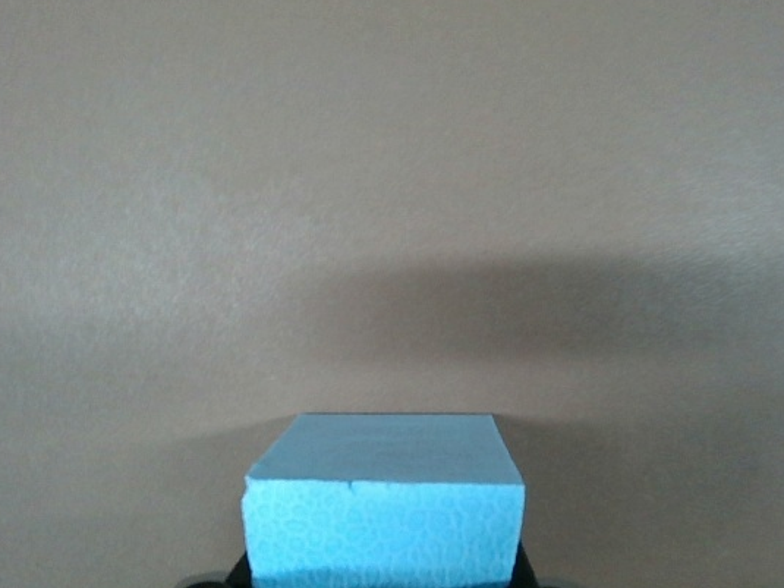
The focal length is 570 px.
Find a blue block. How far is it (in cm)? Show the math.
Location: (384, 516)
Edges: (249, 557), (515, 557)
Apparent size = 515 - 249 = 266 px
True size ~ 5.6 cm
Depth = focal length * true size / apparent size = 570 * 5.6 / 266 = 12.0 cm
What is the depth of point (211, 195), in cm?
16.6
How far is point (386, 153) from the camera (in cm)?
16.7
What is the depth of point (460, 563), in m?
0.12
